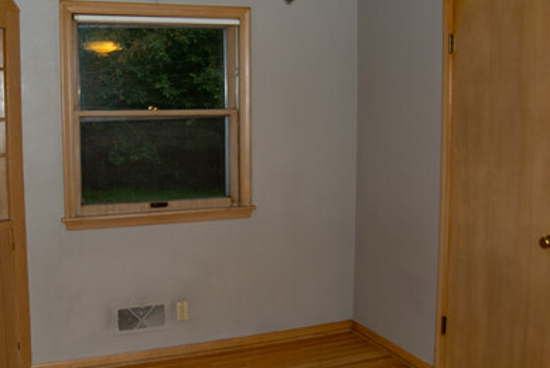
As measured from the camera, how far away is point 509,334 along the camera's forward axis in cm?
308

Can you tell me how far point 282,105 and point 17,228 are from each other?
191 centimetres

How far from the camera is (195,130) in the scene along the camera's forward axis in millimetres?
3726

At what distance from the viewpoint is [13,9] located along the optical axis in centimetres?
304

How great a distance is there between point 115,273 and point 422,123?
7.04 ft

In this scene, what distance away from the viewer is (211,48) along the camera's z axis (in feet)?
12.1

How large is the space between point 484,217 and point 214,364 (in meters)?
1.89

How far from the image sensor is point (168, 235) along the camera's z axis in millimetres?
3663

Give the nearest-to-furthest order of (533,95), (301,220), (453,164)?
(533,95) < (453,164) < (301,220)

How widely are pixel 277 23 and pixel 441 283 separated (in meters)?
1.97

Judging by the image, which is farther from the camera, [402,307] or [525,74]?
[402,307]

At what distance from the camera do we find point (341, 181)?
4167mm

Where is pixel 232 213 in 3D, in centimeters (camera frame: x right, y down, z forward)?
(-29, 19, 380)

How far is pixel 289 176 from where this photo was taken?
3988 mm

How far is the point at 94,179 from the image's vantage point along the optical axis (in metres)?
3.48

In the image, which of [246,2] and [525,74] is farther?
[246,2]

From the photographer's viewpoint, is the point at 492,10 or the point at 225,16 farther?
the point at 225,16

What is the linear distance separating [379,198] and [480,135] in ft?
3.19

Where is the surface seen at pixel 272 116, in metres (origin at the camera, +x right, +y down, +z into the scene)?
(-0.03, -0.47, 3.87)

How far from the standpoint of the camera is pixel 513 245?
9.91 feet

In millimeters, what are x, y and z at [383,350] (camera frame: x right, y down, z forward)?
(728, 1129, 3999)

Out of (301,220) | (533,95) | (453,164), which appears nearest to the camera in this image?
(533,95)

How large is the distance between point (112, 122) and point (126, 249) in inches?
32.5
